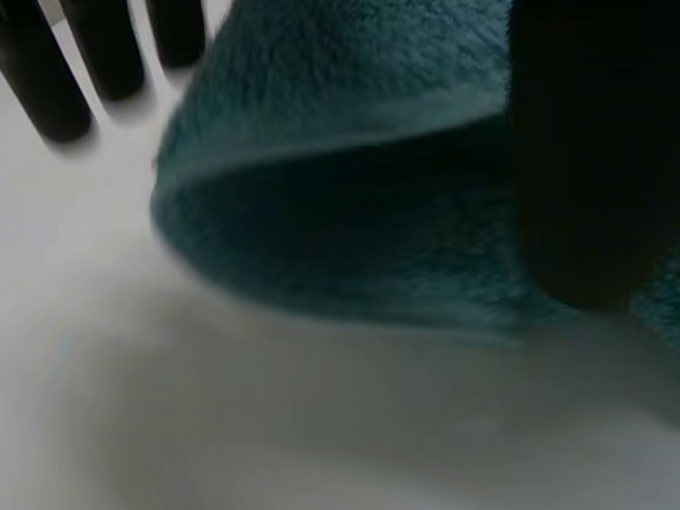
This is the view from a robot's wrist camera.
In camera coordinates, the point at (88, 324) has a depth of 29.3cm.
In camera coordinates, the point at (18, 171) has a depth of 40.5cm.
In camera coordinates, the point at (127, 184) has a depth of 37.4cm.
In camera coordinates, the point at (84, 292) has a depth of 30.9cm.
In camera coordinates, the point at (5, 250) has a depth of 34.2cm.
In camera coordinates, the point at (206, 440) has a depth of 24.4cm.
